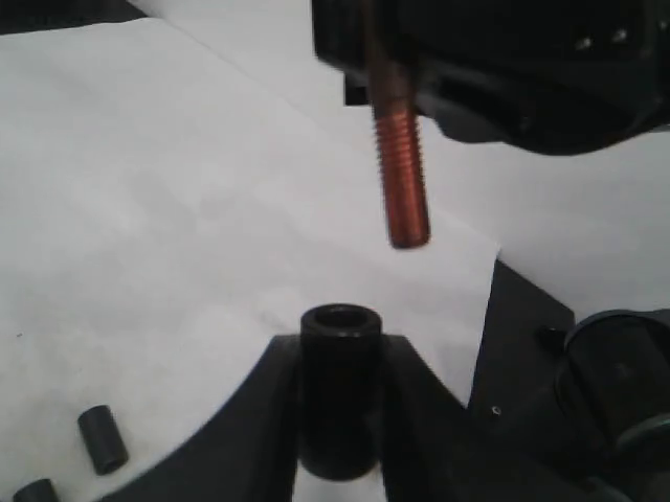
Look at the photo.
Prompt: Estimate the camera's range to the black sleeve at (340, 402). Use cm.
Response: 10.3 centimeters.

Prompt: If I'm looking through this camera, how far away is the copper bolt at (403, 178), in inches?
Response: 3.9 inches.

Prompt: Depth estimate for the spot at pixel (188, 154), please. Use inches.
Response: 22.2 inches.

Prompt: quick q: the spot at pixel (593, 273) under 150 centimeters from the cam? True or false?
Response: True.

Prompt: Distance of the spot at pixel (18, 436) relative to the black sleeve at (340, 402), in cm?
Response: 26.7 centimeters.

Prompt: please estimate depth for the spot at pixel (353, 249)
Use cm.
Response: 56.8 centimeters.

